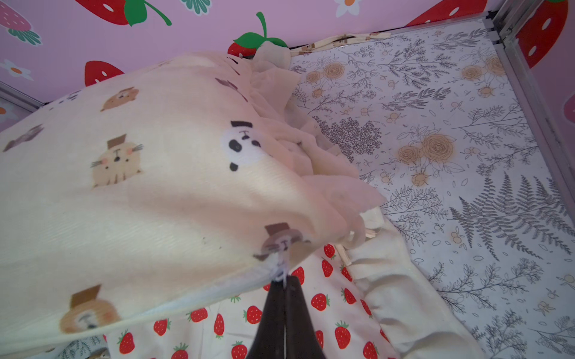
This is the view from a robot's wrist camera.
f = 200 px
Query: Say whether the spot at pixel (311, 93) is located less than 90 cm from the camera that shot this. (Y/N)
Result: Y
Query: Quick one: the spot at pixel (365, 261) nearer the lens than the spot at pixel (359, 326)? (Y/N)
Result: N
Query: Length of the straight line joining the spot at pixel (359, 326) and the spot at pixel (320, 331)? (in centimeters)
Result: 4.4 cm
